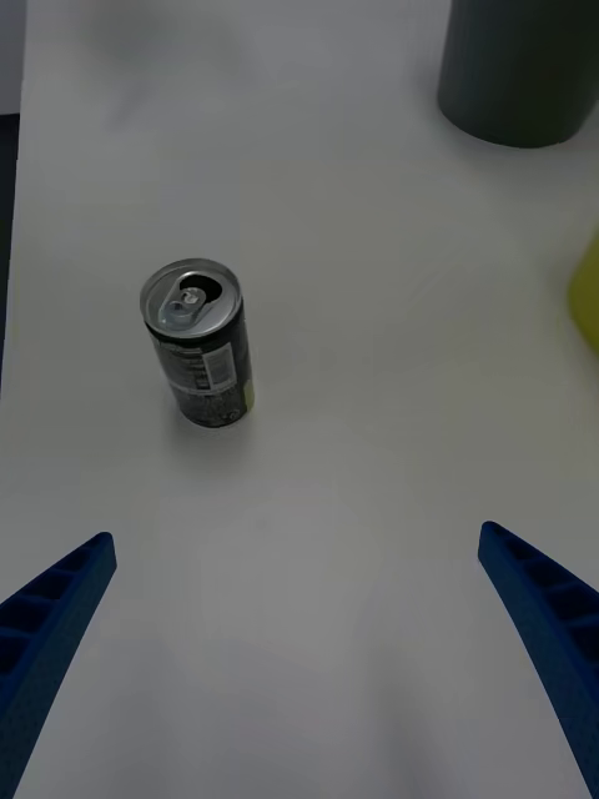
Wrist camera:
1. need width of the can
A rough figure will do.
approximately 5cm
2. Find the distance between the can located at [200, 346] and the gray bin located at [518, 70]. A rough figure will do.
approximately 40cm
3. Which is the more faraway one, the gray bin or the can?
the gray bin
